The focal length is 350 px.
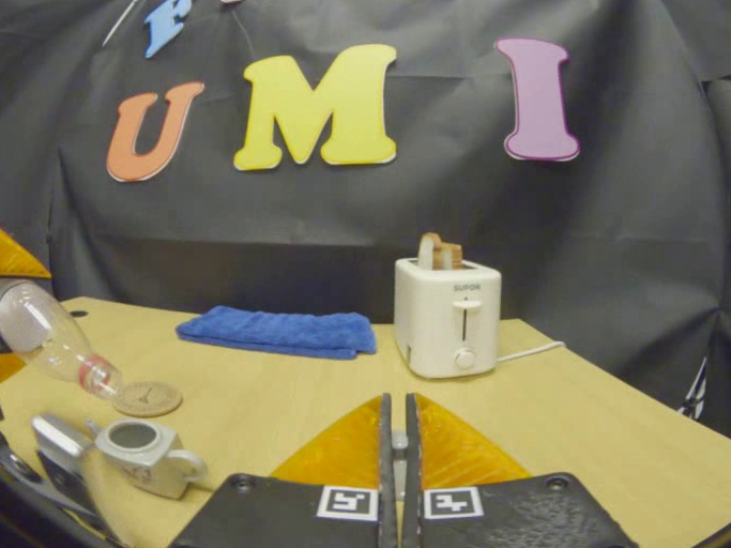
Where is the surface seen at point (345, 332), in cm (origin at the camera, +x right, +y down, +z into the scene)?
(-3.8, 12.1, 64.5)

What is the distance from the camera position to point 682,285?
1.678ft

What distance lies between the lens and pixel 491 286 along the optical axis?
433 mm

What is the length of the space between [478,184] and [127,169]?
2.882 ft

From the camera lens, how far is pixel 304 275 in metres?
0.74

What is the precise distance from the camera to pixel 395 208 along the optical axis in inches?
26.61

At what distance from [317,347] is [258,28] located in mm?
892

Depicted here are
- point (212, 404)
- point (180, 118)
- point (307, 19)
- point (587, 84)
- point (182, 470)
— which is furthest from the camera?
point (180, 118)

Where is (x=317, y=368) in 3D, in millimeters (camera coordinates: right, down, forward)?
(-75, 162, 517)

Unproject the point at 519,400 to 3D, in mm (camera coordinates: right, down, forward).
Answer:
(186, 178, 378)

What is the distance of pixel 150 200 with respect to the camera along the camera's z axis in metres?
0.76

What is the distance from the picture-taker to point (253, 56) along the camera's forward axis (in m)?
0.69

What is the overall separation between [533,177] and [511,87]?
21.6cm

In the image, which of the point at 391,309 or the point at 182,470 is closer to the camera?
the point at 182,470

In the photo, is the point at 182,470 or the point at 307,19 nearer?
the point at 182,470

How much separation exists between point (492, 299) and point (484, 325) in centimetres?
4.2

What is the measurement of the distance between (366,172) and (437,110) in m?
0.20

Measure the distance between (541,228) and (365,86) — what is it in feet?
1.61

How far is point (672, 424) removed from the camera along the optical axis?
0.24 m

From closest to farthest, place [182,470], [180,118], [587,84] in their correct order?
[182,470], [587,84], [180,118]

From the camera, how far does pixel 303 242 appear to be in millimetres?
721

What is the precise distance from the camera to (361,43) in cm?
63.5

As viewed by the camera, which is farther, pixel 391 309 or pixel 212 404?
pixel 391 309
